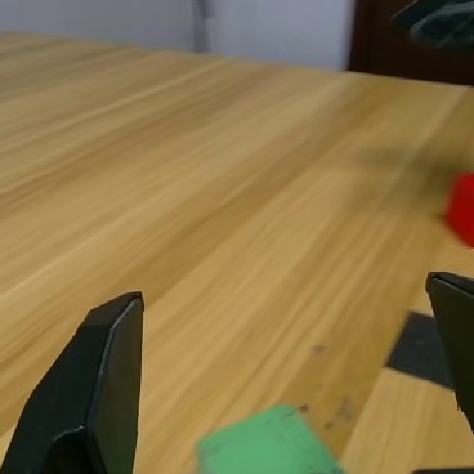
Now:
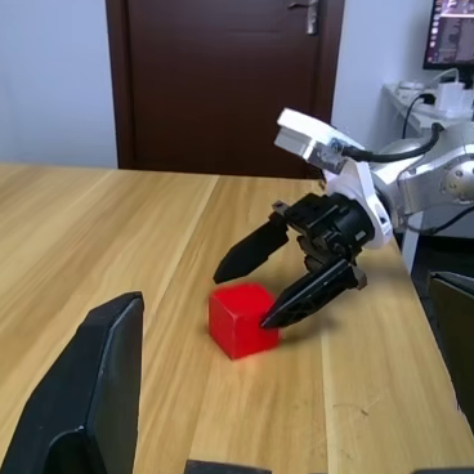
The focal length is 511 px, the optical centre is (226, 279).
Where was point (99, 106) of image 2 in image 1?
[333, 24]
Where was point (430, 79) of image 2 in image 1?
out of view
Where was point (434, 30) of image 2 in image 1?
out of view
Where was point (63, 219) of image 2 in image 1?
[300, 109]
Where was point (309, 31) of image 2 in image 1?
out of view
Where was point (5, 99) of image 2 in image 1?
[243, 15]
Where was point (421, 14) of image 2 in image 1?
out of view
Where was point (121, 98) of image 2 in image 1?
[357, 16]
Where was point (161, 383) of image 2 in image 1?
[388, 250]
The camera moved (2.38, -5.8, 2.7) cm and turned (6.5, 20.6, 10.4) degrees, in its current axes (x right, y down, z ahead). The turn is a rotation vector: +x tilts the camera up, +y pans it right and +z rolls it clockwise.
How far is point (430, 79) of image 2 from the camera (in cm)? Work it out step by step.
Same point in image 1: out of view, so can't triangulate
Depth by eye: about 175.4 cm
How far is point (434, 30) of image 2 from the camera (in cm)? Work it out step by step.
Same point in image 1: out of view, so can't triangulate
Depth by eye: about 150.2 cm
